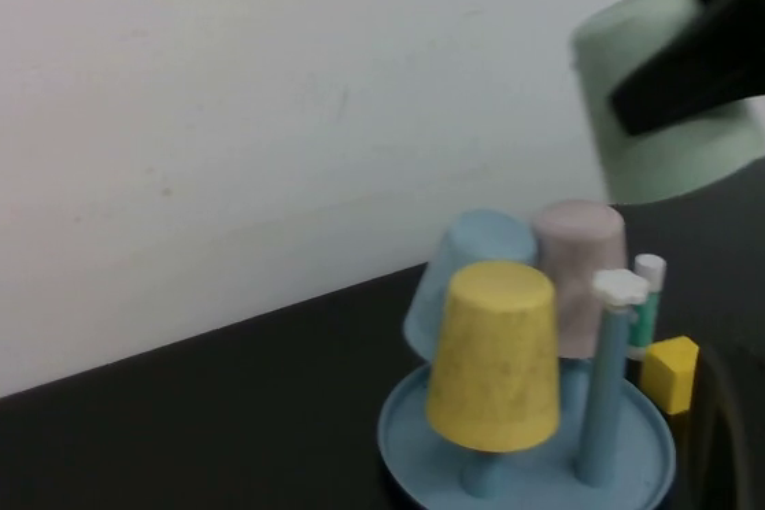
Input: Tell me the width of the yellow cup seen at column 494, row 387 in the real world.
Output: 7.2 cm
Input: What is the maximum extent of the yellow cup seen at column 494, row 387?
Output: 10.7 cm
